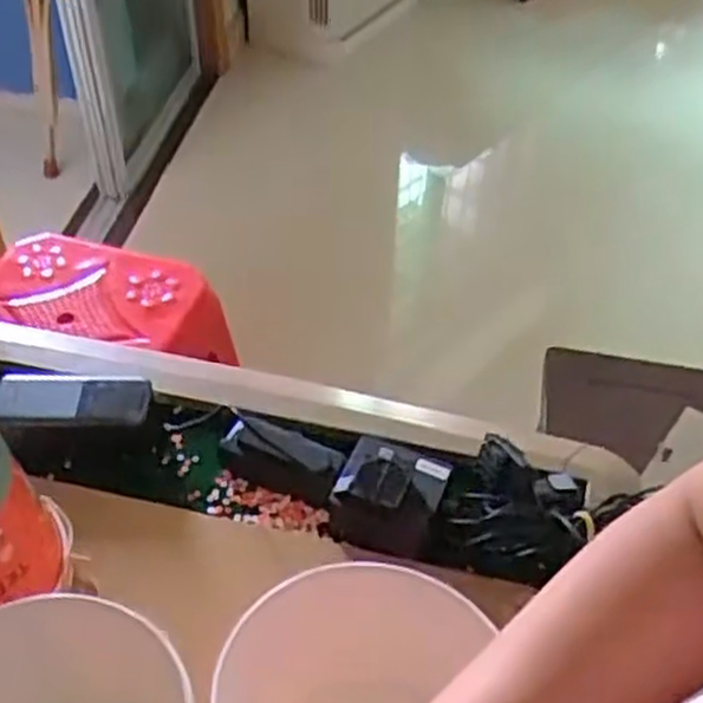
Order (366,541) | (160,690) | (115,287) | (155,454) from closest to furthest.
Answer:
(160,690) → (366,541) → (155,454) → (115,287)

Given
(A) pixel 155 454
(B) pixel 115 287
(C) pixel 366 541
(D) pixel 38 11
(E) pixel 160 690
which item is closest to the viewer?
(E) pixel 160 690

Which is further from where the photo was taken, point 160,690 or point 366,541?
point 366,541

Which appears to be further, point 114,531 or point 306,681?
point 114,531

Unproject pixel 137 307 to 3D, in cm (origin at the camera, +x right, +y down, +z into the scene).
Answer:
(-27.2, -5.5, 114.3)

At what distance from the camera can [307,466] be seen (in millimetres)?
740

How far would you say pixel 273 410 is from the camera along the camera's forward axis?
0.78m

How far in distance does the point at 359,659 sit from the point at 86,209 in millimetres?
2055

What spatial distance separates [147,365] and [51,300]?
38.9 cm

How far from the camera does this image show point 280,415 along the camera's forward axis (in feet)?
2.56

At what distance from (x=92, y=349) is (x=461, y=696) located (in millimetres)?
563

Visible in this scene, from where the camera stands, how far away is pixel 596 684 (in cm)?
38.9

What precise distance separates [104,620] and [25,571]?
3.67 inches

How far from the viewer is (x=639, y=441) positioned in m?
1.25

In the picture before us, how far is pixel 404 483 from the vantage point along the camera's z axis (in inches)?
26.78

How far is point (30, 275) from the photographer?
1172mm

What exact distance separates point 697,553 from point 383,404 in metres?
0.42

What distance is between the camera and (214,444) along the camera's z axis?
29.55 inches

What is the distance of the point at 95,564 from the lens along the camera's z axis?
67.3cm

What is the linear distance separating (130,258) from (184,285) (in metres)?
0.08

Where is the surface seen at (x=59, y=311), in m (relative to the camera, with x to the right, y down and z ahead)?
(-0.376, -0.052, 1.149)

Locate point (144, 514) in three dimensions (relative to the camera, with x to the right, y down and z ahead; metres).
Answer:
(-0.165, 0.130, 0.709)

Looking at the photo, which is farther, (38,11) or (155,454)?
(38,11)
